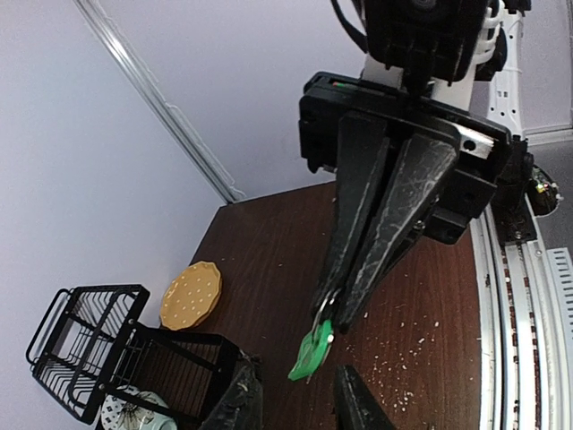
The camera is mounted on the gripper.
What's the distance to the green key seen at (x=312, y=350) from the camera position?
The camera is 0.098 m from the green key seen at (x=312, y=350).
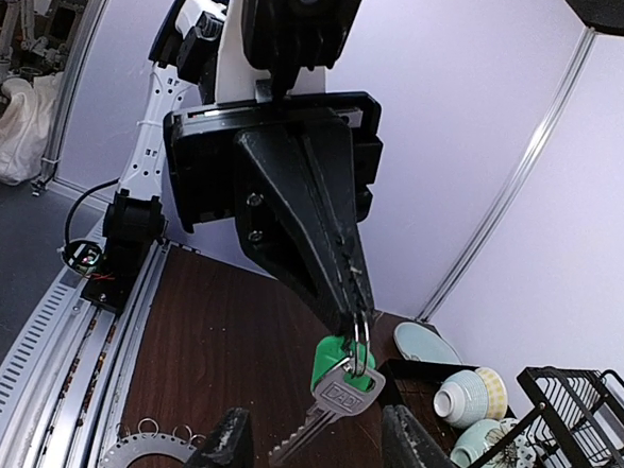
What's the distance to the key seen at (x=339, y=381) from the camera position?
The camera is 0.110 m from the key seen at (x=339, y=381).
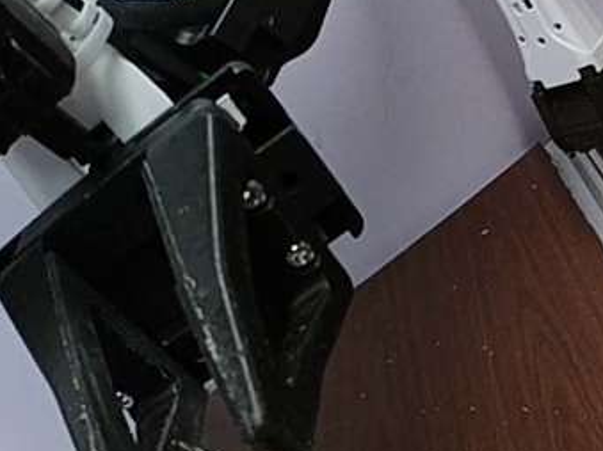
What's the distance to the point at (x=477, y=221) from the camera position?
The camera is 0.654 m from the point at (x=477, y=221).
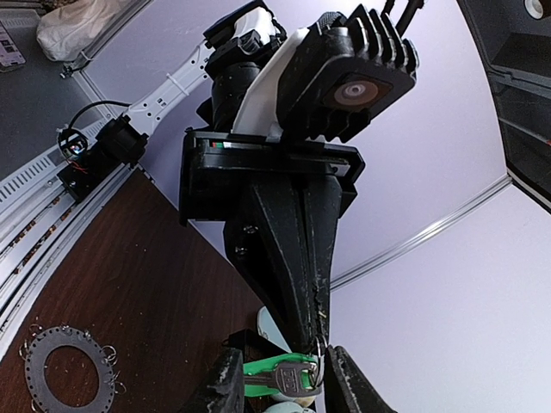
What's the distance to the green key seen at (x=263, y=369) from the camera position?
The camera is 0.112 m from the green key seen at (x=263, y=369).
